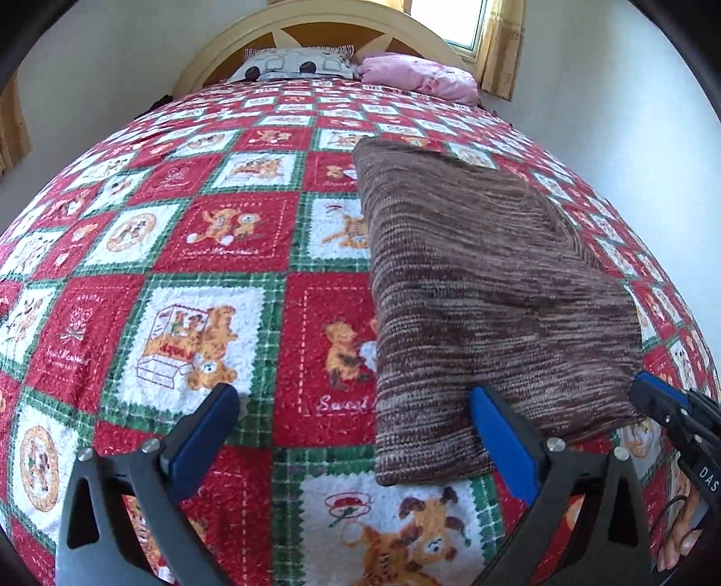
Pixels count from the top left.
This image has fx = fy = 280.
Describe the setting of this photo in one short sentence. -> It is a bedroom, viewed from over a bed with pillows at the far end.
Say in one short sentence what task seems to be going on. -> Grippers seem to be folding or handling a piece of knitted fabric.
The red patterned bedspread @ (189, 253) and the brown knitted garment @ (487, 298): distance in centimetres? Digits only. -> 18
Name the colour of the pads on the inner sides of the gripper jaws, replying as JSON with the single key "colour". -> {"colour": "blue"}
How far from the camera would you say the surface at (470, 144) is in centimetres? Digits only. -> 41
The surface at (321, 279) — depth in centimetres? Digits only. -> 15
